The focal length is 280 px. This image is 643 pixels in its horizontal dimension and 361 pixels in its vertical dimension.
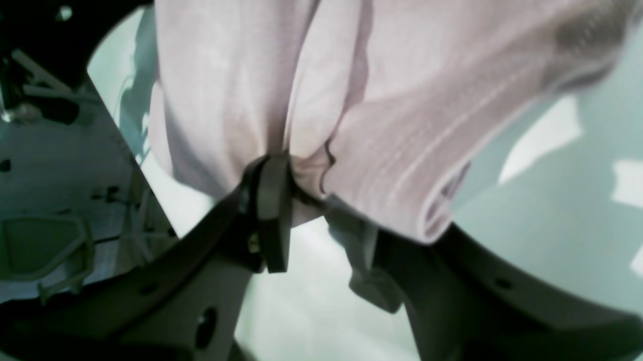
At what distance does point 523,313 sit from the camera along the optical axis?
0.046 metres

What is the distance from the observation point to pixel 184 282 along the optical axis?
0.058 meters

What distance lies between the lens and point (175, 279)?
0.190 ft

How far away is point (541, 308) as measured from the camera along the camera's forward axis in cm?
4.7

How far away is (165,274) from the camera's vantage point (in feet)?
0.195

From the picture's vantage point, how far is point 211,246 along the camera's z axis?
0.224ft
